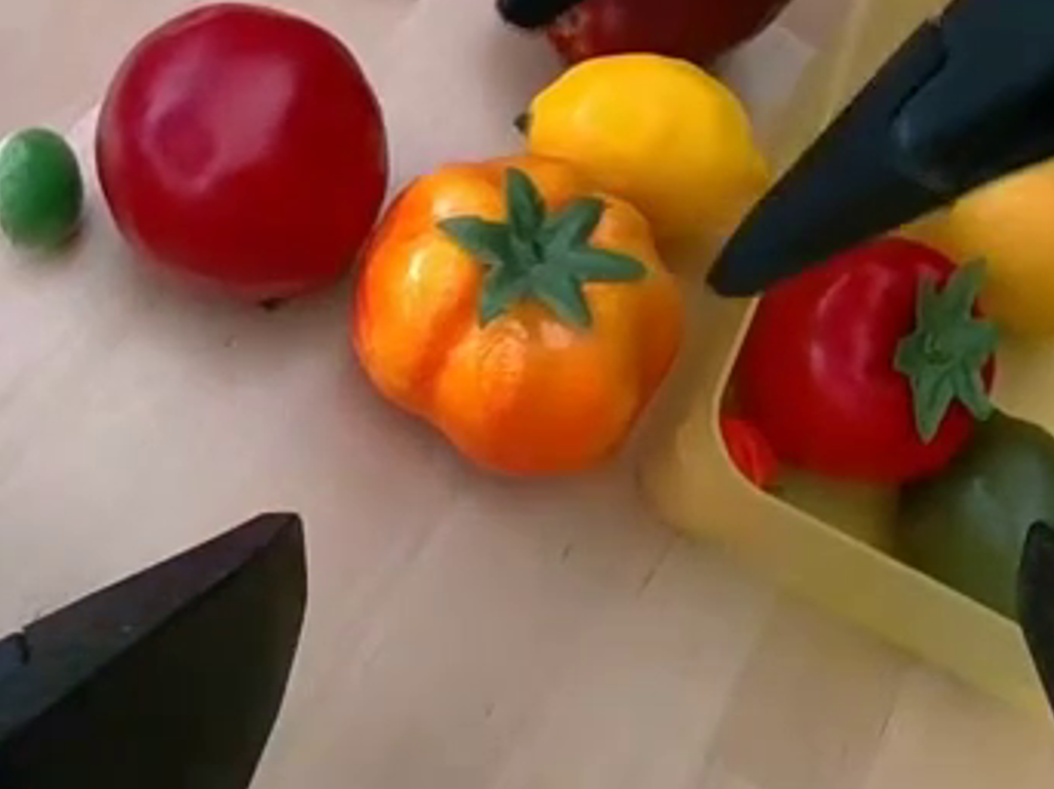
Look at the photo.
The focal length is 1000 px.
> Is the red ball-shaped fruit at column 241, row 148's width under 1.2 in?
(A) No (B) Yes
(A)
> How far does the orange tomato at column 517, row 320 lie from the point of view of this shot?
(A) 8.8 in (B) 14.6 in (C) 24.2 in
(A)
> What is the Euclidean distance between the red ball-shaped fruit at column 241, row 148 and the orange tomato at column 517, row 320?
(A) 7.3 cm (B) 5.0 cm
(A)
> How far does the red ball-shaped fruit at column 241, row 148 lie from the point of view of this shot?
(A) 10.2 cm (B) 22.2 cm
(B)
